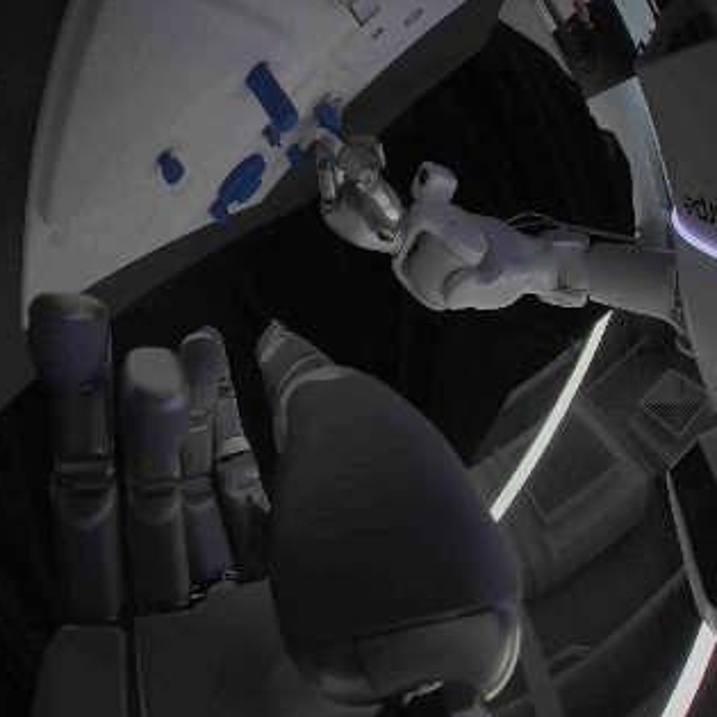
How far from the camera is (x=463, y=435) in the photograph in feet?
4.70

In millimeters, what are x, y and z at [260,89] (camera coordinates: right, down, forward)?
(-52, -132, 155)

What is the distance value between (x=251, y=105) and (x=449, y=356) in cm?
118.9

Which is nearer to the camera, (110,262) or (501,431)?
(110,262)

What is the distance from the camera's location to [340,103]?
0.34 metres

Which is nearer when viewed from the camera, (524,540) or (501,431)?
(524,540)

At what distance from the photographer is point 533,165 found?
1184 mm

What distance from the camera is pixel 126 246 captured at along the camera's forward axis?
21.8 centimetres

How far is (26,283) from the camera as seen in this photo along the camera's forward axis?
0.389 feet

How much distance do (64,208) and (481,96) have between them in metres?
1.39

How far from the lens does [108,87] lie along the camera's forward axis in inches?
3.07

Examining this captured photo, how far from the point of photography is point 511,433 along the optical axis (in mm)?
2759

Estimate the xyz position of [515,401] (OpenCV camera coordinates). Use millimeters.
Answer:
(1580, 309, 2907)

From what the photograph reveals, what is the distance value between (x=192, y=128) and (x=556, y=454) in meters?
2.91

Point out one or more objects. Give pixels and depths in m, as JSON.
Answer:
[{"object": "board", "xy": [151, 69], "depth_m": 0.091}]

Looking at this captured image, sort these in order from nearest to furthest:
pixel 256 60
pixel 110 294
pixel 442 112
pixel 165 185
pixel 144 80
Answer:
pixel 144 80 < pixel 256 60 < pixel 165 185 < pixel 110 294 < pixel 442 112

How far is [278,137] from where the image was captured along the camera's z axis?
274mm

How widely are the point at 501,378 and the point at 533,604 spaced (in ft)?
5.86
